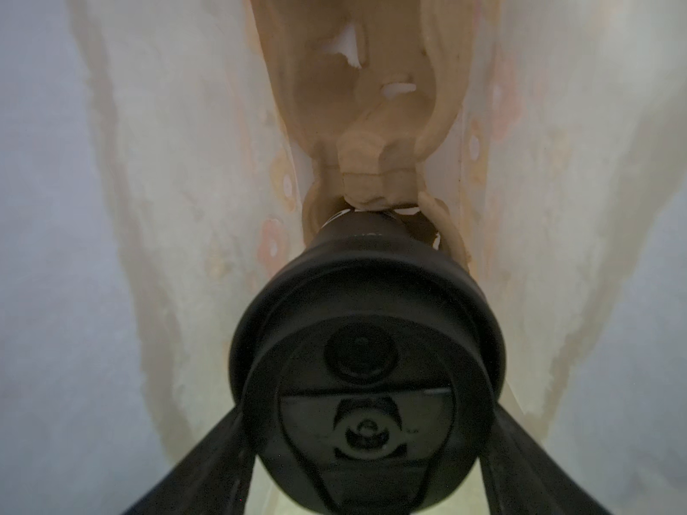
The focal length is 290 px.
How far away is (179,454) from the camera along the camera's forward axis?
0.824ft

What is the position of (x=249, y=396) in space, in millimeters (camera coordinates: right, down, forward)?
(-22, 31, 73)

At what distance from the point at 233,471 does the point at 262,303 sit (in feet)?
0.149

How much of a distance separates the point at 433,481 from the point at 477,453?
1.5 centimetres

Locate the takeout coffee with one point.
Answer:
(369, 312)

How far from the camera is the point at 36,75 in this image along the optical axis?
0.592 feet

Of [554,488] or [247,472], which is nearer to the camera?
[554,488]

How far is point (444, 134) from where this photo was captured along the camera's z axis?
105 mm

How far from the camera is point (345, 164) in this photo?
0.109 metres

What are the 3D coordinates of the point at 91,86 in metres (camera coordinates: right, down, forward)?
(-0.146, -0.093, 0.178)

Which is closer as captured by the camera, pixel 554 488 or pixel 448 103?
pixel 554 488

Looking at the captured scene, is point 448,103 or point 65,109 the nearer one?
point 448,103

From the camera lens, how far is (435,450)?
0.076 meters

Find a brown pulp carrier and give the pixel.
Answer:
(351, 80)

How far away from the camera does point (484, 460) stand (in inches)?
3.29

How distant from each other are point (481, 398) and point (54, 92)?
26.3 centimetres

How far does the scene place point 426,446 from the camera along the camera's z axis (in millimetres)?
75

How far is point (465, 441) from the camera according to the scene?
0.074 m
